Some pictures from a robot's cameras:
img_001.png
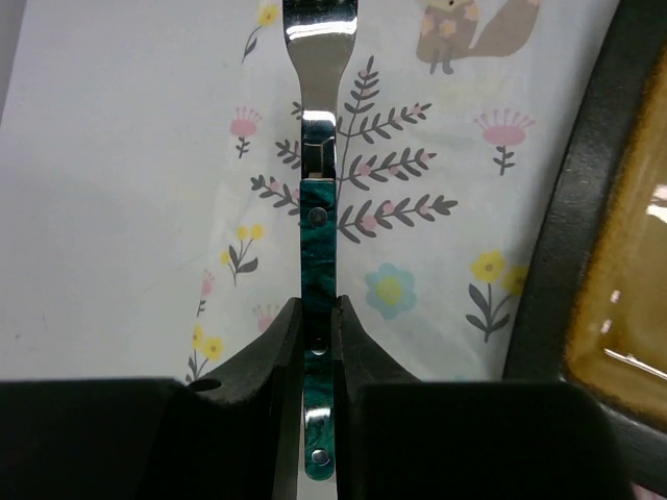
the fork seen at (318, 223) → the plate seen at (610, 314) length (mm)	125
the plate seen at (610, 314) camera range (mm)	163
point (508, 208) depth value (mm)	183
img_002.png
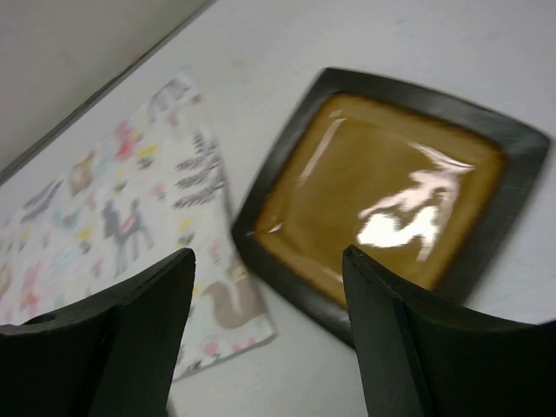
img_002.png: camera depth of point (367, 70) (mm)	322
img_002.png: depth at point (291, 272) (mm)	289
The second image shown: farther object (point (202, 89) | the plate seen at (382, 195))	point (202, 89)
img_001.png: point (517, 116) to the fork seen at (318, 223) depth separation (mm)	54
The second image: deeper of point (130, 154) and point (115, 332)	point (130, 154)
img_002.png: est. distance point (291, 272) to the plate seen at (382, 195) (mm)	98
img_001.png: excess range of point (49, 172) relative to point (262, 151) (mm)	67
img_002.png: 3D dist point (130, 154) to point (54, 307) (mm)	228
